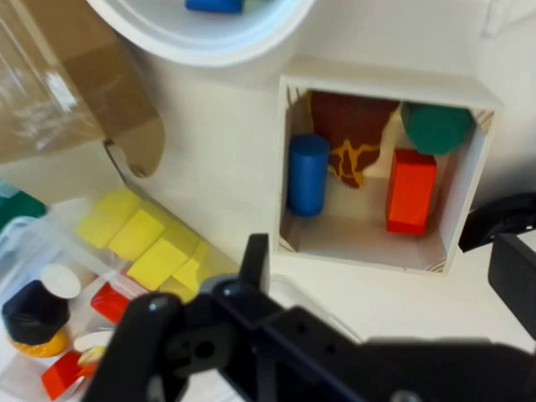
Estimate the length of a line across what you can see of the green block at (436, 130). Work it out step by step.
Real size ~ 4.3 cm
Edges: (403, 127), (468, 133)
Size in pixels = sqrt((468 - 403)**2 + (133 - 127)**2) = 65 px
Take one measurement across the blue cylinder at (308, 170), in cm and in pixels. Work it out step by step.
Real size ~ 6.4 cm
Edges: (306, 217), (310, 133)
Size in pixels = sqrt((310 - 306)**2 + (217 - 133)**2) = 84 px
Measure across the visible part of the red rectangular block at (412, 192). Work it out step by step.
Real size ~ 3.2 cm
Edges: (388, 189), (433, 195)
Size in pixels = sqrt((433 - 388)**2 + (195 - 189)**2) = 45 px
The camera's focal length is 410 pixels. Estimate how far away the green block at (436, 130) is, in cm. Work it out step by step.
Distance from the camera = focal length * real size / size in pixels = 410 * 4.3 / 65 = 27.1 cm
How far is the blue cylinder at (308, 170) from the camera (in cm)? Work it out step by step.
Distance from the camera = focal length * real size / size in pixels = 410 * 6.4 / 84 = 31.2 cm
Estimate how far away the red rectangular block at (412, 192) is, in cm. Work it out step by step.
Distance from the camera = focal length * real size / size in pixels = 410 * 3.2 / 45 = 29.2 cm
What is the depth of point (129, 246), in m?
0.36
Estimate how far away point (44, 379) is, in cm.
45.5
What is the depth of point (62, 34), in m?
0.24
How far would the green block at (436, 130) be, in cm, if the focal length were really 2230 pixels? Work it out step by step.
Distance from the camera = focal length * real size / size in pixels = 2230 * 4.3 / 65 = 147.5 cm
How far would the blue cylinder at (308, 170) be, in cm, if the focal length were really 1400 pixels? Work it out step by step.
Distance from the camera = focal length * real size / size in pixels = 1400 * 6.4 / 84 = 106.7 cm
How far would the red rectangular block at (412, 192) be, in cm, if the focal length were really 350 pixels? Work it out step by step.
Distance from the camera = focal length * real size / size in pixels = 350 * 3.2 / 45 = 24.9 cm
